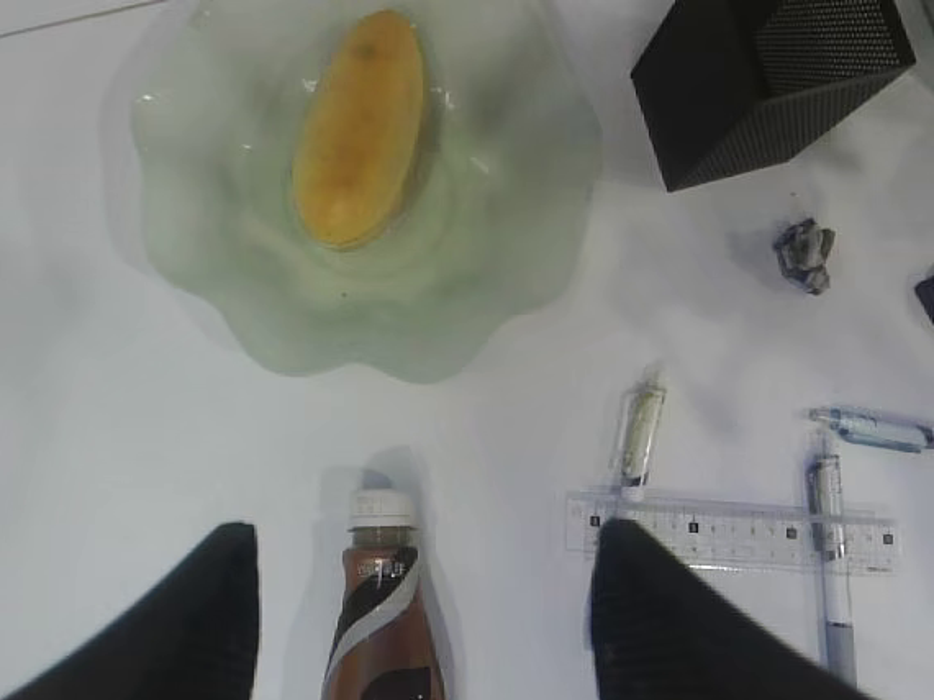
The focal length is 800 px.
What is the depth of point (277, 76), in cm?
42.1
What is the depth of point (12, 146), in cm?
43.0
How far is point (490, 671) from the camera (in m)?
0.40
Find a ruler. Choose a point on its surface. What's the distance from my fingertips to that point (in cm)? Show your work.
Where the fingertips would meet: at (426, 578), depth ≈ 12.0 cm
Ruler: at (731, 536), depth ≈ 41.4 cm
Ahead = object depth - fingertip depth = 41.4 - 12.0 = 29.4 cm
Right of the fingertips ≈ 16.1 cm
Down from the fingertips ≈ 5.5 cm
Total distance = √(ahead² + right² + down²) = √(29.4² + 16.1² + 5.5²) = 34.0 cm
